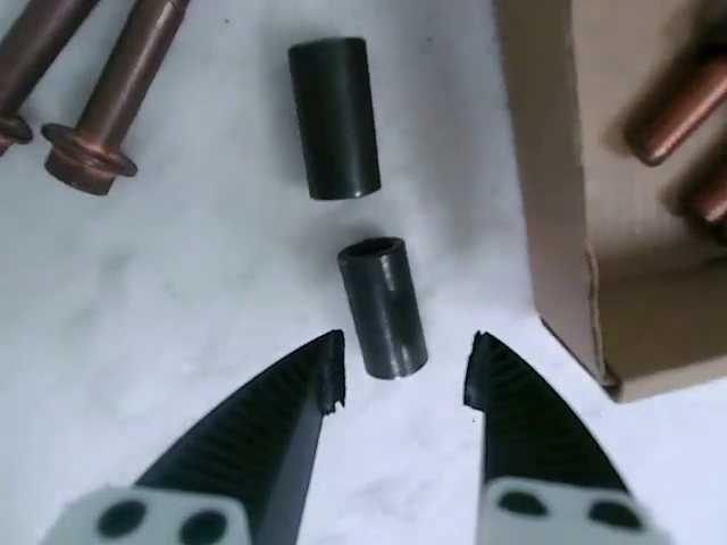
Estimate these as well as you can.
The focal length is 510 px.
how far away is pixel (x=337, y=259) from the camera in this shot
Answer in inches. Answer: Approximately 6.4 in.
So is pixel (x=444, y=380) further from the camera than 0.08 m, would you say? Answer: Yes
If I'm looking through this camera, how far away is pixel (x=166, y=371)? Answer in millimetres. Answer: I'd estimate 166 mm.
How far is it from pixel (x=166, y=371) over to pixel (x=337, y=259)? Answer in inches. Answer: I'd say 2.6 in.
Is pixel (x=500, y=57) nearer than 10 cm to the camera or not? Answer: No
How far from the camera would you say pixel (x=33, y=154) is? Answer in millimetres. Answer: Estimated at 140 mm.
